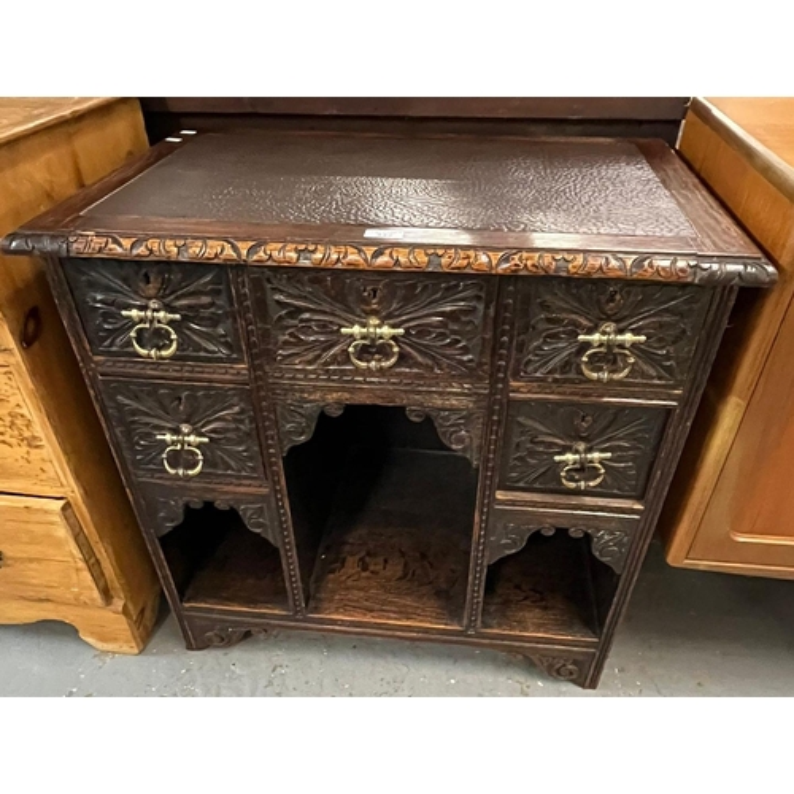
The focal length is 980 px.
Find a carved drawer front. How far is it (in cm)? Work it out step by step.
Position in the image: (378, 324)
Edges: (261, 318), (489, 331)
Span in the image = √((489 − 261)² + (331 − 318)²) = 228 px
Real span ≈ 25.6 cm
Depth = focal length × real span / span in the image = 980 × 25.6 / 228 = 110.0 cm
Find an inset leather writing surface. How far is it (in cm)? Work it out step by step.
Position in the image: (404, 185)
Edges: (94, 204), (666, 189)
Span in the image = √((666 − 94)² + (204 − 189)²) = 572 px
Real span ≈ 68.8 cm
Depth = focal length × real span / span in the image = 980 × 68.8 / 572 = 117.9 cm
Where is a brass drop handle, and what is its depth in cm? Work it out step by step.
Position in the image: (375, 342)
Edges: (340, 332), (399, 354)
Span in the image = √((399 − 340)² + (354 − 332)²) = 63 px
Real span ≈ 7.0 cm
Depth = focal length × real span / span in the image = 980 × 7.0 / 63 = 108.9 cm
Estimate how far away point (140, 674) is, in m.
1.45
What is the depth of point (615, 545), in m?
1.24
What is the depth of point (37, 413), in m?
1.21
